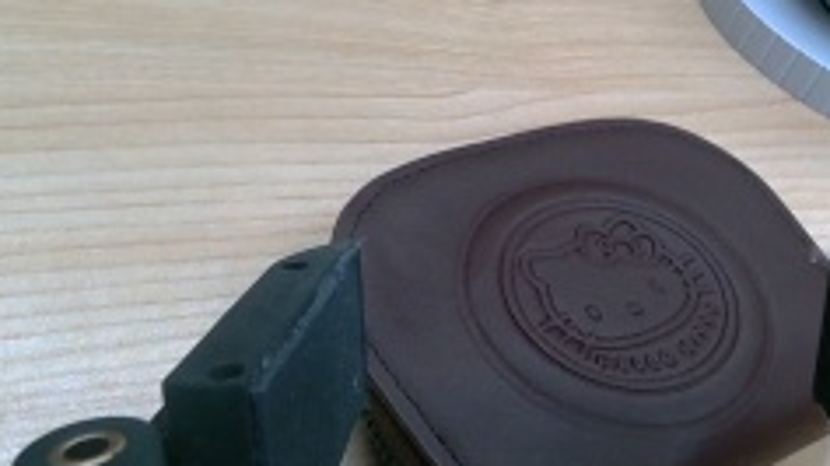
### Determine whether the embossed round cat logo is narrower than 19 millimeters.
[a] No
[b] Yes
a

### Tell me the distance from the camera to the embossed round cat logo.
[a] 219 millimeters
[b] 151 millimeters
b

